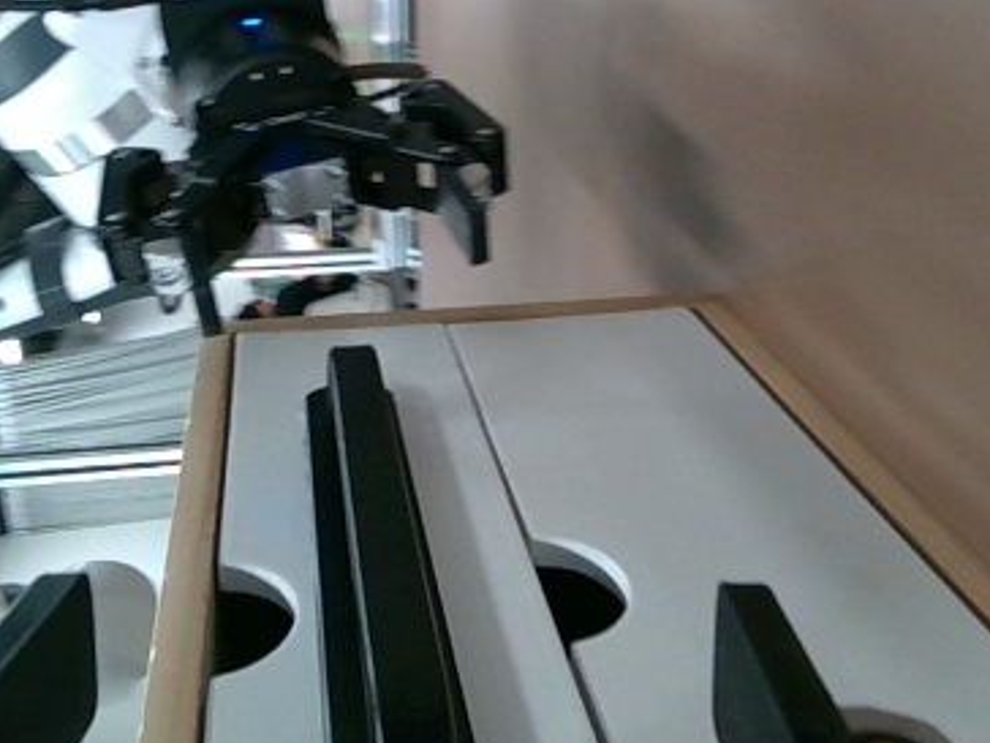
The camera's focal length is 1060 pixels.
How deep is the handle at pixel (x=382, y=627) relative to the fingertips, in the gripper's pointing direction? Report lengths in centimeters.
3.1 cm.

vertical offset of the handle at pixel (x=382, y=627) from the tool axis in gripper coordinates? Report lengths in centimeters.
Down: 2.0 cm.

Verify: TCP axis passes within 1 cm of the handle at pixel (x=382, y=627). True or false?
False.

